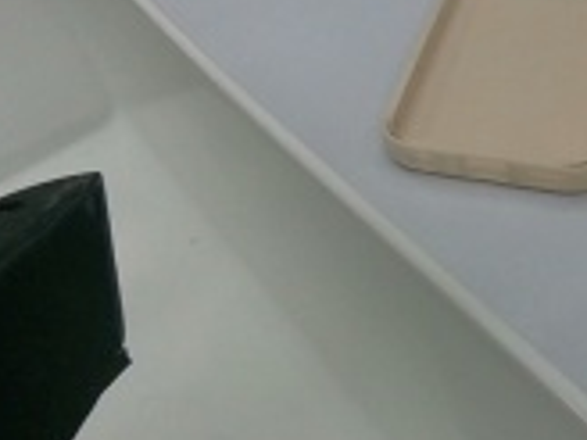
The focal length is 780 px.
How far off is the surface at [19, 1] from whoever took this picture (inches)? Tell me briefly.
About 10.9 inches.
How much is the distance from the surface at [141, 26] to the surface at [159, 180] (inches)? Tell me briefly.
3.5 inches or so.
Okay, how far behind the surface at [141, 26] does the surface at [413, 162] sit (inches)? Tell me briefly.
The surface at [413, 162] is 2.5 inches farther back.
Let me know the depth of the surface at [520, 377]. I need it in inches. Tell me briefly.
Maybe 4.3 inches.
Depth reading at the surface at [284, 76] (inches)? Tell me briefly.
Around 12.5 inches.
How far away from the viewer does the surface at [159, 180] sit (inches)? Tell me briefly.
The depth is 11.2 inches.
So how far away from us is the surface at [109, 84] in this picture (inches)? Tell me briefly.
The surface at [109, 84] sits about 11.7 inches away.
